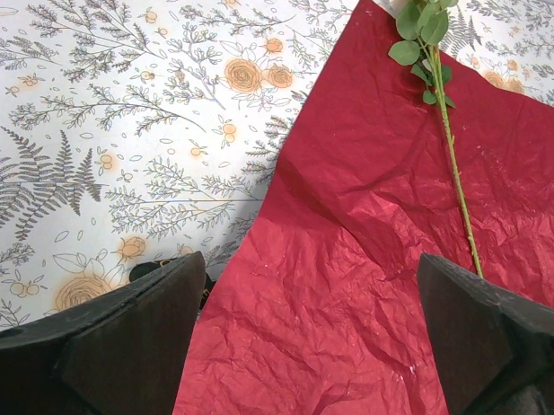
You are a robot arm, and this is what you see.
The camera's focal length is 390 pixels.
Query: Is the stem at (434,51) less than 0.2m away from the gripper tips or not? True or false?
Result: False
